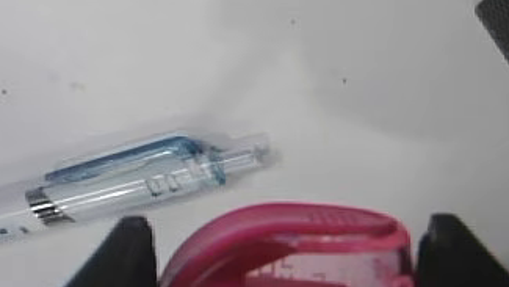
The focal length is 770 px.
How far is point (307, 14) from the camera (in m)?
0.213
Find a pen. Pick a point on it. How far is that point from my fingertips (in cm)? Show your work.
Where the fingertips would meet: at (283, 236), depth ≈ 12.1 cm
Pen: at (165, 168), depth ≈ 20.5 cm
Forward = object depth − fingertip depth = 20.5 − 12.1 = 8.4 cm
Right of the fingertips ≈ -3.2 cm
Down from the fingertips ≈ 0.0 cm
Straight-line distance = √(forward² + right² + down²) = √(8.4² + (-3.2)² + 0.0²) = 9.0 cm
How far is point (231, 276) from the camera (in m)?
0.111
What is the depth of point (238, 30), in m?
0.214
